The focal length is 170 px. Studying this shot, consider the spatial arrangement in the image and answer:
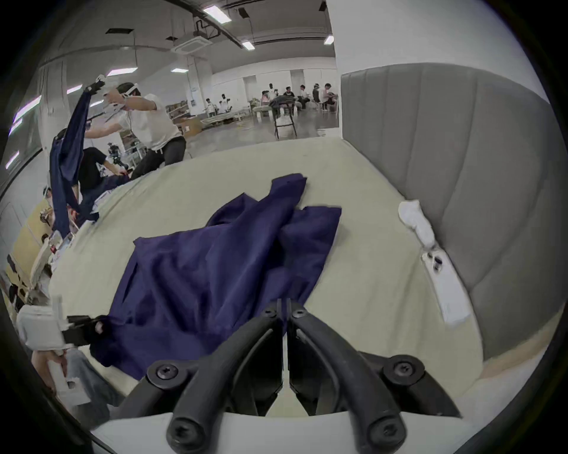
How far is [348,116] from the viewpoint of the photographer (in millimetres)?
685

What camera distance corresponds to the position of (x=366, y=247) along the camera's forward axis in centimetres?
30.6

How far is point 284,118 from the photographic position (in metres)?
2.576

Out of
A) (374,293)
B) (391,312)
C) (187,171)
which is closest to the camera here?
(391,312)

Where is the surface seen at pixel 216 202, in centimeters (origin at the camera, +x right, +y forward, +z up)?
(-20.5, 47.9, 7.4)

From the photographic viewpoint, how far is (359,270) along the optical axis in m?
0.272

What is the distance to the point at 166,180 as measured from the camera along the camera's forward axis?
72.7 cm

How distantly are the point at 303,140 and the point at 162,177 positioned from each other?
849mm

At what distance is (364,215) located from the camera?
36.9 centimetres

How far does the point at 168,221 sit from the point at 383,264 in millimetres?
579

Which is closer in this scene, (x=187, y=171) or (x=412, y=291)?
(x=412, y=291)

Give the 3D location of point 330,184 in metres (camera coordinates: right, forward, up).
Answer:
(0.138, 0.480, 0.127)

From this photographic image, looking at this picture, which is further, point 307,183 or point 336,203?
point 307,183

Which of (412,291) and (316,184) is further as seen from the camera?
(316,184)

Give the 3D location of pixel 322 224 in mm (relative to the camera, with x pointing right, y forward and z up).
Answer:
(71, 302, 5)

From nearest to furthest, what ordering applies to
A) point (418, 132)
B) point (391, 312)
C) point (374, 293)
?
point (391, 312)
point (374, 293)
point (418, 132)

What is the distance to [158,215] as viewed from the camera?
47.9cm

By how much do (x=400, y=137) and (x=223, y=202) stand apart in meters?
0.547

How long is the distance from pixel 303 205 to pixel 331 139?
26.05 inches

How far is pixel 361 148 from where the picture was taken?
2.086 feet

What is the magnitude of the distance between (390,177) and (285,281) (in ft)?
1.536

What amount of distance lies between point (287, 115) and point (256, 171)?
2657mm

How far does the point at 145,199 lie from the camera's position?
606 millimetres
